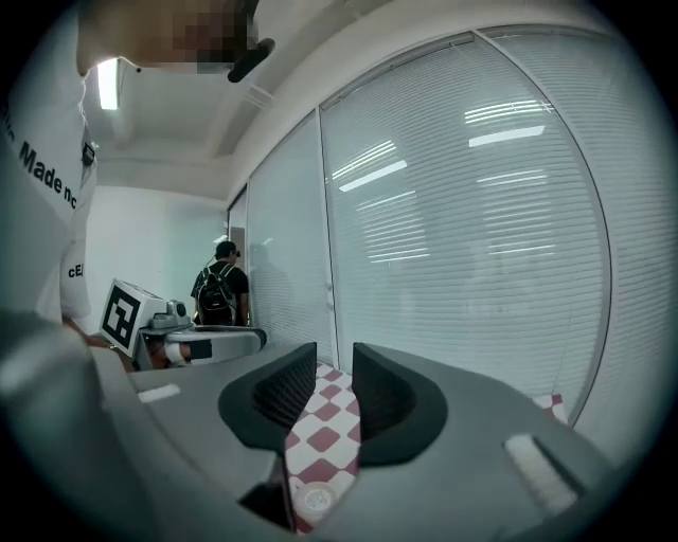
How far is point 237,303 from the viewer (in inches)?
54.42

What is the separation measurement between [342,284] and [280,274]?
1.771 feet

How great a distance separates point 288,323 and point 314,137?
4.115ft

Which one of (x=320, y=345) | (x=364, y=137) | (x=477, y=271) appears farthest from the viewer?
(x=320, y=345)

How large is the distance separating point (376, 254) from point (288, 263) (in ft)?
1.980

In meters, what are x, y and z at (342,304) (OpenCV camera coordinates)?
(0.030, 0.173, 0.746)

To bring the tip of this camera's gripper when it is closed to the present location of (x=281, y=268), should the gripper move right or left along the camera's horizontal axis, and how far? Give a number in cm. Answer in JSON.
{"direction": "left", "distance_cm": 37.5}

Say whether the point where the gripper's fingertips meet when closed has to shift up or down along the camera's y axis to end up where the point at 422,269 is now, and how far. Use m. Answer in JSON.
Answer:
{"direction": "up", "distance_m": 0.048}

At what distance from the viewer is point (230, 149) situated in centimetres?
214.1

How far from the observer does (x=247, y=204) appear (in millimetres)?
1542

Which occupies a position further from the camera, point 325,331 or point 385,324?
point 325,331

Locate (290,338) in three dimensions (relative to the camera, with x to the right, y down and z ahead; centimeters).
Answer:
(-31.0, 48.0, 101.9)

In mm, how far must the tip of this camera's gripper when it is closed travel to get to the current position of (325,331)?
755

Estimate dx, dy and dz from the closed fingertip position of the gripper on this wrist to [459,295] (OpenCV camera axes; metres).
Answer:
(0.408, 0.039, 0.338)

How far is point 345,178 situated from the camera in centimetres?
73.4

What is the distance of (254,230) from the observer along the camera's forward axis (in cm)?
138.7

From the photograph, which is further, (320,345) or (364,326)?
(320,345)

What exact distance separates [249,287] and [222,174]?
218.8cm

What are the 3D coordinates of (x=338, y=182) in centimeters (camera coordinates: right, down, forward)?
(1.1, -43.7, 76.3)

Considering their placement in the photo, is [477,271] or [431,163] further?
[431,163]

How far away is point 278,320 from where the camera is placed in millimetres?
1121

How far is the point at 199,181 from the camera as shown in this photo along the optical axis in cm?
186.0

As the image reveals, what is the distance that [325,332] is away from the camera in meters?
0.805

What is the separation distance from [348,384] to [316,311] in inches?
15.68

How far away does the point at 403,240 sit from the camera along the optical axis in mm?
571

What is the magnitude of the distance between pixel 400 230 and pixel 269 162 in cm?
137.1

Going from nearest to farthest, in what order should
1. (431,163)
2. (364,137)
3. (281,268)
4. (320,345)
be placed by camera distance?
1. (431,163)
2. (364,137)
3. (320,345)
4. (281,268)
